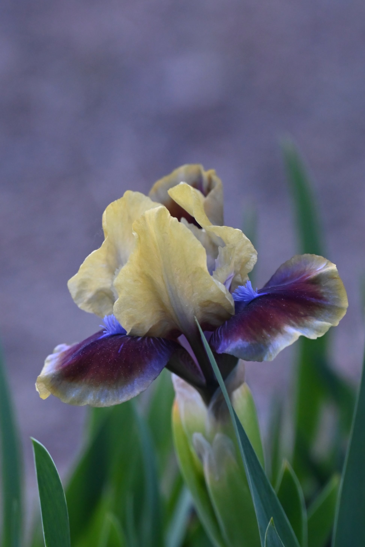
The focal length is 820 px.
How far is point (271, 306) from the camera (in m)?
0.195
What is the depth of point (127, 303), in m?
0.196
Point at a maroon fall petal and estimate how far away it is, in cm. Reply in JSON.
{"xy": [104, 369], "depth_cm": 19.3}
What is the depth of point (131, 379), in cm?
19.1
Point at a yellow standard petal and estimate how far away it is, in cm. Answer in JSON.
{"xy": [167, 281], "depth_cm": 19.6}
